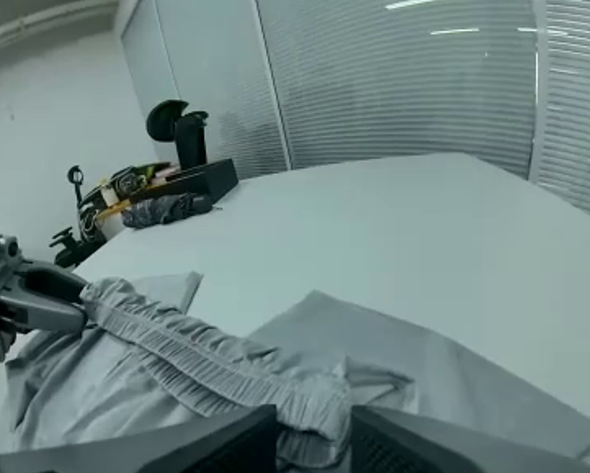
Q1. what depth is the white table at x=479, y=221 at
A1. Close to 27.9 cm.

Q2. depth of the grey pants at x=446, y=354
A2. Approximately 12.9 cm.

Q3. Depth reading at the point at x=394, y=373?
A3. Estimated at 11.9 cm.

Q4. At what distance from the camera does the point at x=263, y=77 appear?
A4. 118.1 cm from the camera.

Q5. Determine whether the point at x=178, y=184 is located at a distance greater than 32 cm from the camera. Yes or no?
A5. yes

